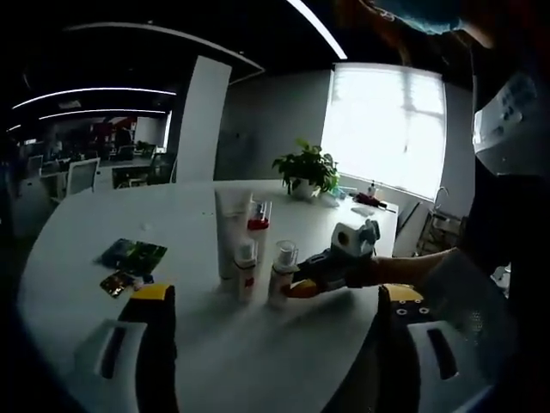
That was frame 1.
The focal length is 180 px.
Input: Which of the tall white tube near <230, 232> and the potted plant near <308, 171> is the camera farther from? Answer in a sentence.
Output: I think the potted plant.
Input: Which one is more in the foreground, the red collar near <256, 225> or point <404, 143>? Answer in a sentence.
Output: It looks like the red collar near <256, 225> is nearer.
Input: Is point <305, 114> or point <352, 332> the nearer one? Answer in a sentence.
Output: The closer one is point <352, 332>.
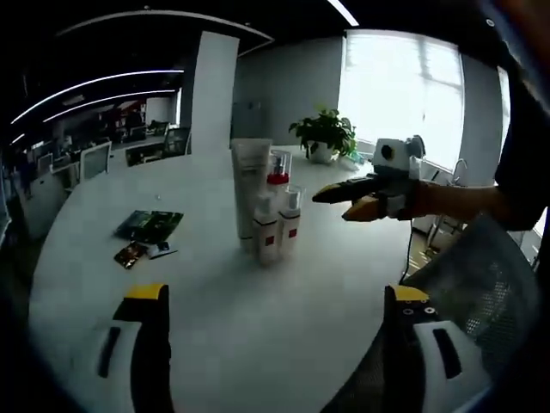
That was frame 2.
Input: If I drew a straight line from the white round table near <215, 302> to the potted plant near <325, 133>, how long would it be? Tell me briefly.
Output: Around 96.7 centimeters, point to point.
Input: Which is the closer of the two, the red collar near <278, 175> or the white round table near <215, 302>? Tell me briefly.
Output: The white round table, I think.
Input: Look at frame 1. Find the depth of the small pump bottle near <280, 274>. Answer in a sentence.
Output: Its depth is about 25.6 centimeters.
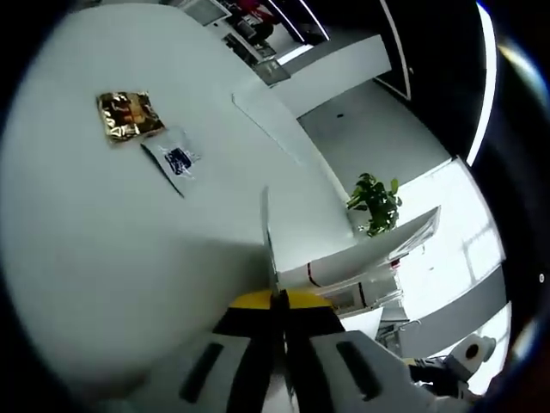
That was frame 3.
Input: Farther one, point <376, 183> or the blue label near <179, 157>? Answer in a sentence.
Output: I think point <376, 183>.
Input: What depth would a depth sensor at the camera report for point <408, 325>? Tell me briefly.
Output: Around 140.7 centimeters.
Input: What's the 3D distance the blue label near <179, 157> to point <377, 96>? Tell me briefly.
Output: Straight line: 388.2 centimeters.
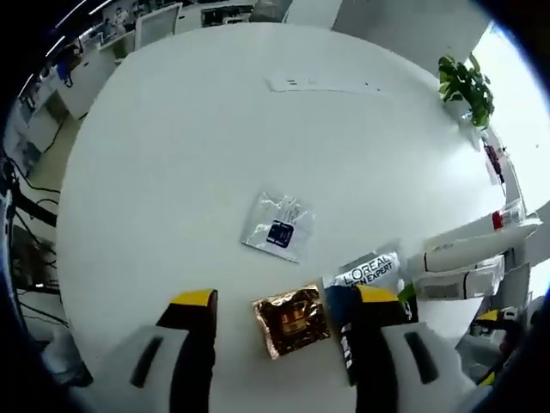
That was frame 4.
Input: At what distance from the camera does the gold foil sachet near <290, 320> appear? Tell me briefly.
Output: Roughly 14.7 centimeters from the viewpoint.
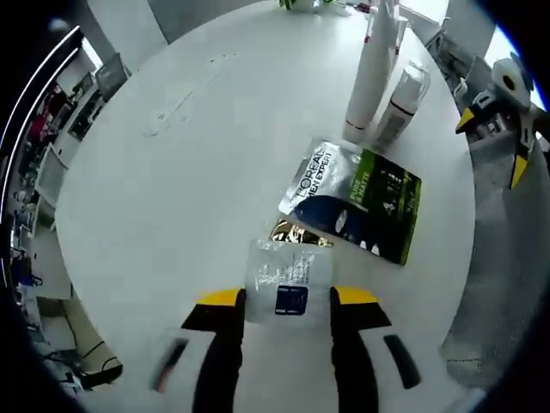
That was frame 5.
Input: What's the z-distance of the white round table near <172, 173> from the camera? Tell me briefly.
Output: Around 22.8 centimeters.
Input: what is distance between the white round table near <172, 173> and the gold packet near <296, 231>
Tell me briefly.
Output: About 19.3 centimeters, straight-line.
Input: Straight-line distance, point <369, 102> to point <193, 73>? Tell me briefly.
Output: About 40.6 centimeters, straight-line.
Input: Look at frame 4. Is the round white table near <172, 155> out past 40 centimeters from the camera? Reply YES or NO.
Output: NO
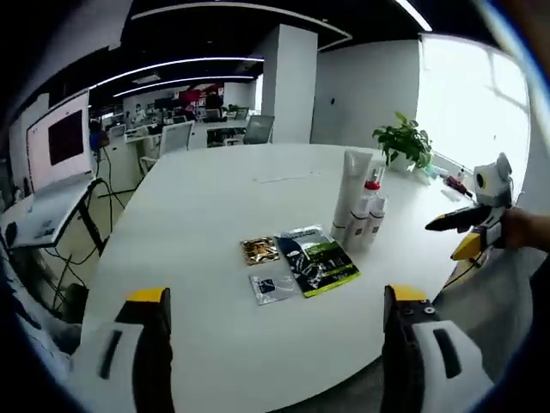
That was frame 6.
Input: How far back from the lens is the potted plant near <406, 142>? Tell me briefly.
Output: 79.6 centimeters, roughly.
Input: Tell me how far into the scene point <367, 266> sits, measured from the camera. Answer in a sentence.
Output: Point <367, 266> sits about 30.6 centimeters away.
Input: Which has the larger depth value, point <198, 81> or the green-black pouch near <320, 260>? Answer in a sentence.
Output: I think point <198, 81>.
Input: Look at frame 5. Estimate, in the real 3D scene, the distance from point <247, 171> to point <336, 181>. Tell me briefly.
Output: About 10.4 centimeters apart.
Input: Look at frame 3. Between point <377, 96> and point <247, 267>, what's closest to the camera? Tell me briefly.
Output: Point <247, 267>, I think.
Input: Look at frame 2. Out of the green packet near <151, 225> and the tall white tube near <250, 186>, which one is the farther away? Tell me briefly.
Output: Looks like the green packet.
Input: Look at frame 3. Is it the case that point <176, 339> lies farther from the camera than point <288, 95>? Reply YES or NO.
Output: NO
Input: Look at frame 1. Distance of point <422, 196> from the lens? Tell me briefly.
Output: Maybe 174.7 centimeters.
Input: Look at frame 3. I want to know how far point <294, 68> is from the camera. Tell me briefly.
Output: Somewhere near 212.8 centimeters.
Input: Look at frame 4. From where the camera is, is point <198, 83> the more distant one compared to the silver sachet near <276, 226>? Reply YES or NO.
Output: YES
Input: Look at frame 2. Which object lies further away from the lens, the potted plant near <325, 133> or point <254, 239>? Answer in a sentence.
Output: The potted plant near <325, 133> is further away.
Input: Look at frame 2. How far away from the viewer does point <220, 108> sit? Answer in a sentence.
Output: That's 257.1 centimeters.
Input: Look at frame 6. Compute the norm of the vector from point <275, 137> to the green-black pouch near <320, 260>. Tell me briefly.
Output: About 282.1 centimeters apart.
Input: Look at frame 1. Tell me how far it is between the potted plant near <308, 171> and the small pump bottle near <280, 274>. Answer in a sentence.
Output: It comes to 84.6 centimeters.
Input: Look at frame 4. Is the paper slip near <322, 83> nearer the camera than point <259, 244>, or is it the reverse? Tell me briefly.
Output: Point <259, 244>.
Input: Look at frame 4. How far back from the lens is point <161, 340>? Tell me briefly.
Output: About 4.8 centimeters.
